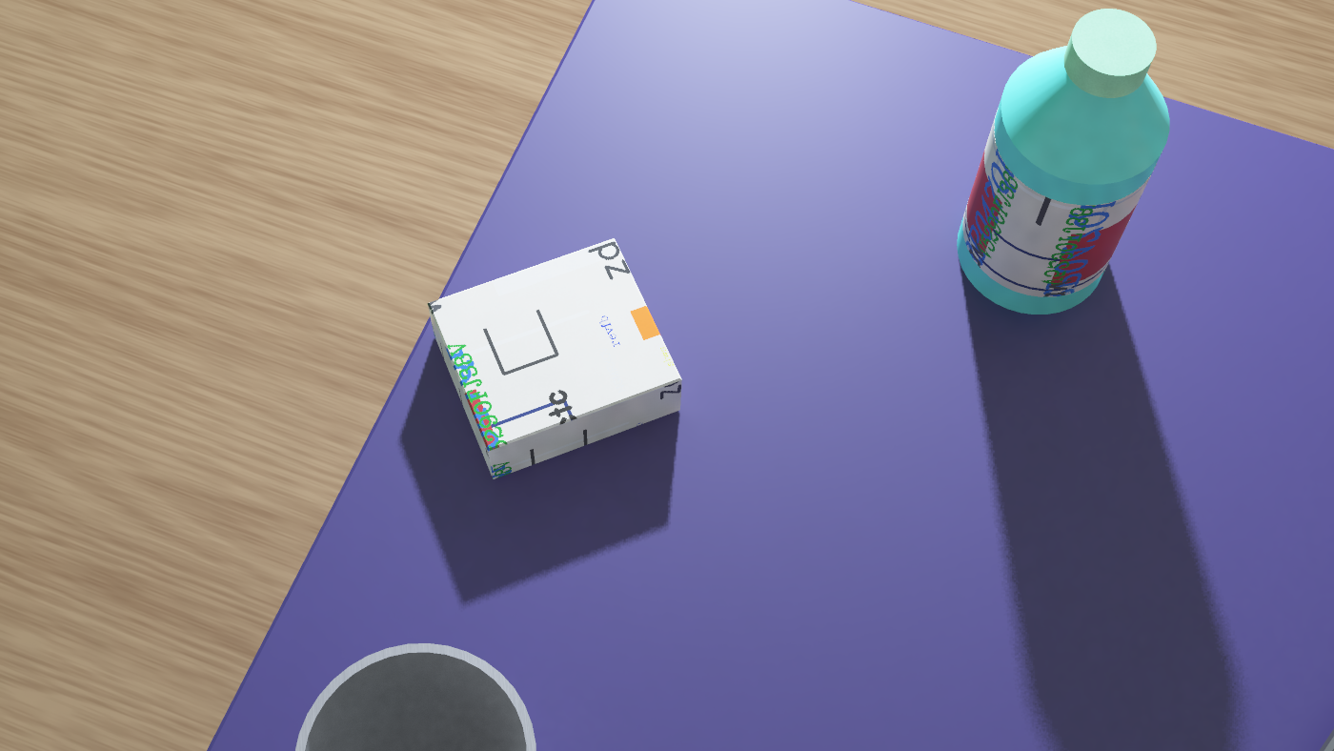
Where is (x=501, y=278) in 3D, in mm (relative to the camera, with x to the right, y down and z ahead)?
(-67, -39, 686)

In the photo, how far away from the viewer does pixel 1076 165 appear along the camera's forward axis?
62.5cm

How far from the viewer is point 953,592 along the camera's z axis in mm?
658

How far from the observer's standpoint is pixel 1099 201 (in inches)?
25.15

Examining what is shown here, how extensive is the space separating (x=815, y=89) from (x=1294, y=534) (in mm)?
281

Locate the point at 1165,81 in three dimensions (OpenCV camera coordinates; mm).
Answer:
(452, -266, 1538)

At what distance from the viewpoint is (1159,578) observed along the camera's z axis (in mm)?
663

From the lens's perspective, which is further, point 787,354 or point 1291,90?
point 1291,90

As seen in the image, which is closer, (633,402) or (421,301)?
(633,402)

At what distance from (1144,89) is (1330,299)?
16.4 centimetres

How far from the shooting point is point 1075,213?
64.5cm

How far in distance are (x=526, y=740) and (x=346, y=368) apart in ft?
2.938

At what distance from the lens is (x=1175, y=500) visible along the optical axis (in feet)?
2.224

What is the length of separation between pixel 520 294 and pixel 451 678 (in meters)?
0.183

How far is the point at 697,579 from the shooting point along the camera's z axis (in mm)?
659

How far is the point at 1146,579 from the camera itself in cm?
66.2

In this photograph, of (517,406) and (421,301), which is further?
(421,301)

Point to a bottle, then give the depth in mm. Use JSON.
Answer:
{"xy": [1064, 167], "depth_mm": 627}
